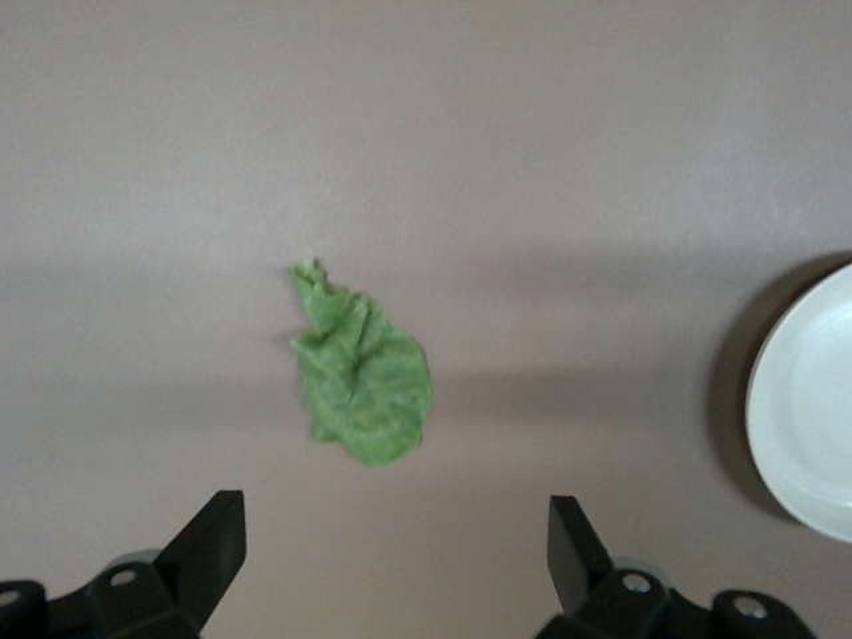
To grasp the beige plate at pixel (x=807, y=406), the jaws have to slide right.
Only counting the approach direction, the beige plate at pixel (x=807, y=406) is forward of the fingertip plane by 17.8 centimeters.
